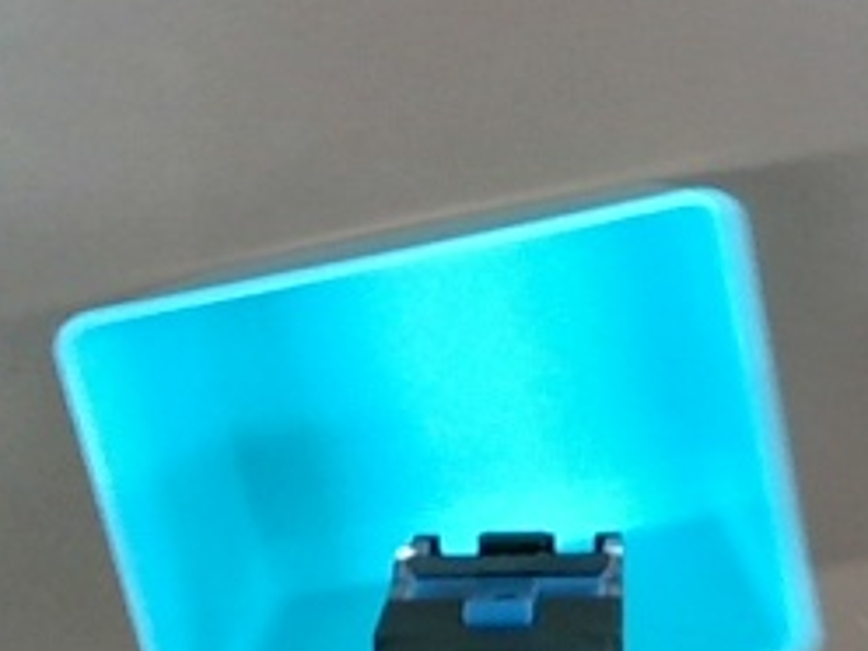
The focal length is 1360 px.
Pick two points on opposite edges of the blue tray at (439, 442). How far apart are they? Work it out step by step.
Real size ~ 14.3 cm
Edge pixels: (114, 550), (780, 421)
Size in pixels = sqrt((780 - 114)**2 + (550 - 421)**2) = 678 px
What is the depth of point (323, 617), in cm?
34.8
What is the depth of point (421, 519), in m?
0.356
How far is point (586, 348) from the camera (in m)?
0.349
